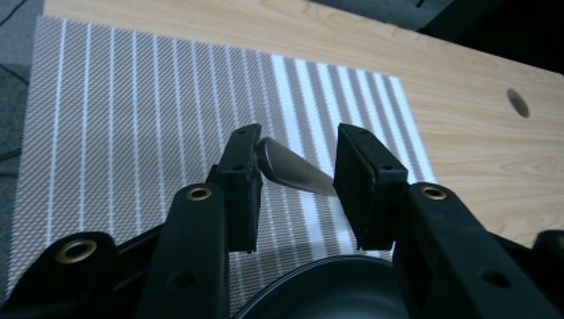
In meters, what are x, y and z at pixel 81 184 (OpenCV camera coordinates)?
(-0.105, 0.013, 0.149)

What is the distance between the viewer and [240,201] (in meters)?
0.08

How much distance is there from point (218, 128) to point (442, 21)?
1560 mm

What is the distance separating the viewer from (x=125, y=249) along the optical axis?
6.5cm

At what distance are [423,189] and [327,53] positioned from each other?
0.22 metres

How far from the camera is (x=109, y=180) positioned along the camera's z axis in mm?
156

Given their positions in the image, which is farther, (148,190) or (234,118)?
(234,118)

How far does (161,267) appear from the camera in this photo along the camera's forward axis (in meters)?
0.05

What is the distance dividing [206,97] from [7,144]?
0.75 metres

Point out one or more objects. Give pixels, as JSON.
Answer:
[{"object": "fork handle", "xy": [293, 172]}]

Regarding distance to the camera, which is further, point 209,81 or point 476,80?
point 476,80

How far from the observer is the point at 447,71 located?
36.2 centimetres

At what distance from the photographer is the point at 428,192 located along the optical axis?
0.254 feet

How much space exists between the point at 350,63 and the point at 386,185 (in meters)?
0.23

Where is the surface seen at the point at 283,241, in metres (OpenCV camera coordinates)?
(0.001, 0.052, 0.186)

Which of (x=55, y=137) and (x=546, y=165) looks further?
(x=546, y=165)

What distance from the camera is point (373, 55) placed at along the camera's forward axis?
304 millimetres

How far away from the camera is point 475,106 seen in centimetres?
35.9
